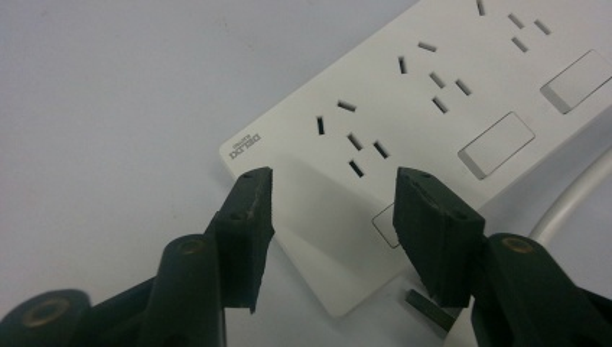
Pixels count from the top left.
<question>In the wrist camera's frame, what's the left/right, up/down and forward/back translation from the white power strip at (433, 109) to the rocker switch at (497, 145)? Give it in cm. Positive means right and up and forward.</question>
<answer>(2.3, -1.5, -0.5)</answer>
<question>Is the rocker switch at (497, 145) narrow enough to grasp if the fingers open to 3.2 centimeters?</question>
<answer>Yes</answer>
